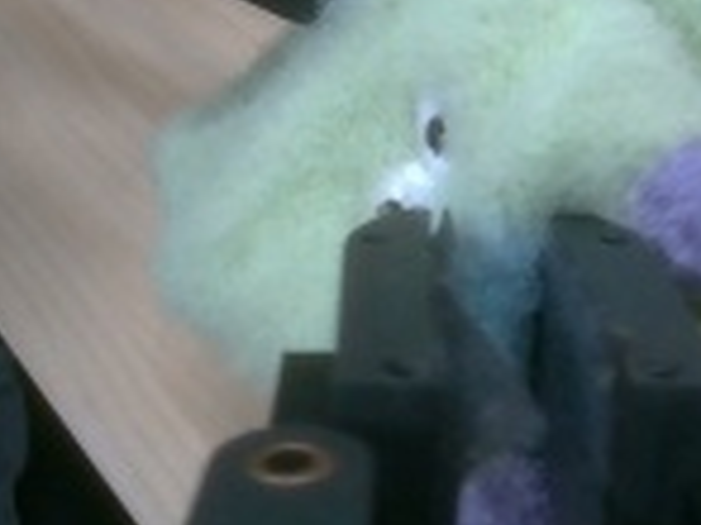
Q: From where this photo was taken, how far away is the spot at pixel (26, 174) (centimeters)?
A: 22 centimeters
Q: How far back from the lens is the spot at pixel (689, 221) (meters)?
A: 0.09 meters
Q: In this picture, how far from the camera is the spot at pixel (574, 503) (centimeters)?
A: 8 centimeters
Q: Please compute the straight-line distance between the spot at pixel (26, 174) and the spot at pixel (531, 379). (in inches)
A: 6 inches
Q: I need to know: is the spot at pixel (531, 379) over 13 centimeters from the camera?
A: nope
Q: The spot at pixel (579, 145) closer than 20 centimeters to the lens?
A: yep
